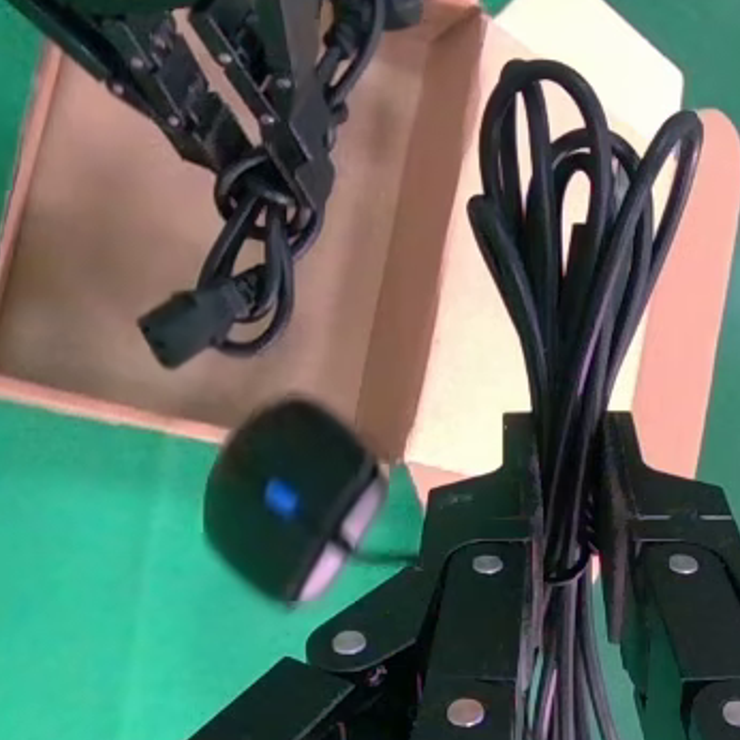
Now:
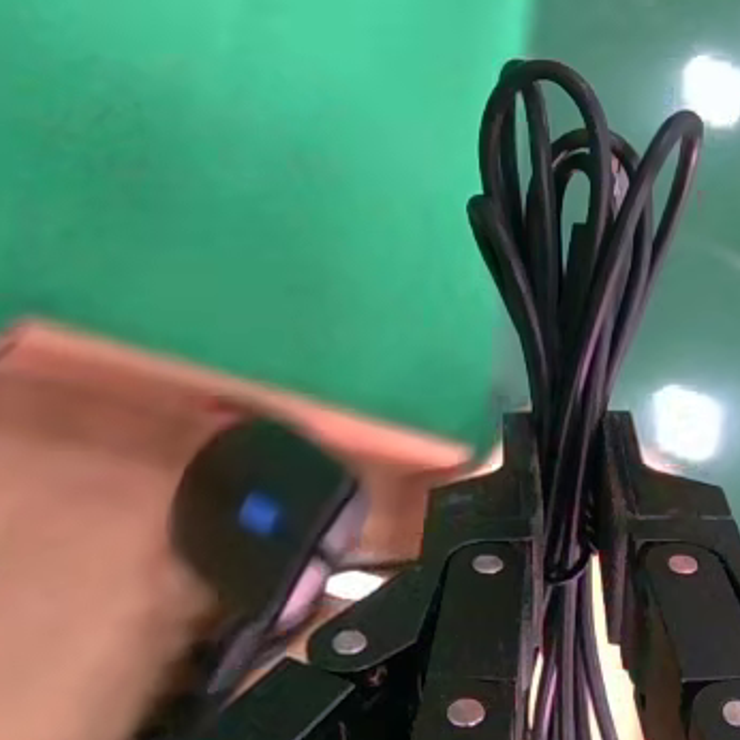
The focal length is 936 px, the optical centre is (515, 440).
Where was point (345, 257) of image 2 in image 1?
out of view
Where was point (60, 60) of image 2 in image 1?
out of view
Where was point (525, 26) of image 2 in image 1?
out of view
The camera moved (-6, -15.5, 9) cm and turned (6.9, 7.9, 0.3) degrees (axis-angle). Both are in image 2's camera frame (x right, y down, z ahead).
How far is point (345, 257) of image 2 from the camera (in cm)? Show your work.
In image 1: out of view, so can't triangulate
Estimated depth ≈ 42.4 cm
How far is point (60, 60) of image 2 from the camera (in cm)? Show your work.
In image 1: out of view, so can't triangulate
Estimated depth ≈ 35.9 cm
